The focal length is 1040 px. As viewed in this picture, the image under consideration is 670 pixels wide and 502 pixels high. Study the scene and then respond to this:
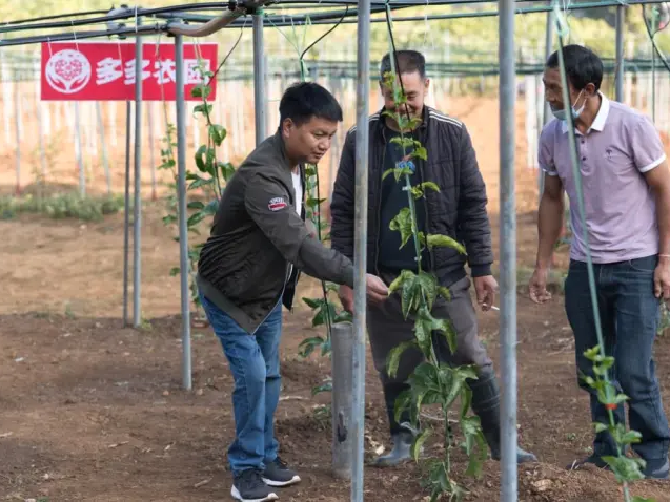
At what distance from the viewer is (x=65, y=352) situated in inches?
285

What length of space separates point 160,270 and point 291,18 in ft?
21.9

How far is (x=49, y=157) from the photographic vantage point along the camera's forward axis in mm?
17555

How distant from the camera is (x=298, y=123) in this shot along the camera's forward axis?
11.5 ft

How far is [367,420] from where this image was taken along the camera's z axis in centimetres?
499

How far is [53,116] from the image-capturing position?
20.8 metres

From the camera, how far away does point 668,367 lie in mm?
6181

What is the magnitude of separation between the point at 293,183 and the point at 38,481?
5.59 feet

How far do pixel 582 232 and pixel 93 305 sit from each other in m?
6.81

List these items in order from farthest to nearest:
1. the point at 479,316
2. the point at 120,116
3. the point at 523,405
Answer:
the point at 120,116, the point at 479,316, the point at 523,405

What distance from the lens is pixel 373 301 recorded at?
3.65 m

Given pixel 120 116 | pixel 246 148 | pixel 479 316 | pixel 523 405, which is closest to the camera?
pixel 523 405

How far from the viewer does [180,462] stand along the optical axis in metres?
4.53

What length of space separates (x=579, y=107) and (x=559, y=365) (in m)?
3.22

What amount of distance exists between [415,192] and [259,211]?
1.85 ft

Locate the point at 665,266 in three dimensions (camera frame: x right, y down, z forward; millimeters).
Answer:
(1167, 54, 3657)

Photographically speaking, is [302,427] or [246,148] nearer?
[302,427]

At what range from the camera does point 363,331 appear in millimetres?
2999

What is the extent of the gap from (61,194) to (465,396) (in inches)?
513

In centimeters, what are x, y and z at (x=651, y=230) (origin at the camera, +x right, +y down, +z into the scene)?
(113, -7, 369)

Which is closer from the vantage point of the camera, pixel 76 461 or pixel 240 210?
pixel 240 210

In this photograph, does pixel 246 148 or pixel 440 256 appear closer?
pixel 440 256

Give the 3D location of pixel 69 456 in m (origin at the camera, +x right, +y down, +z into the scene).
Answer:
(-1.18, 0.92, 4.65)
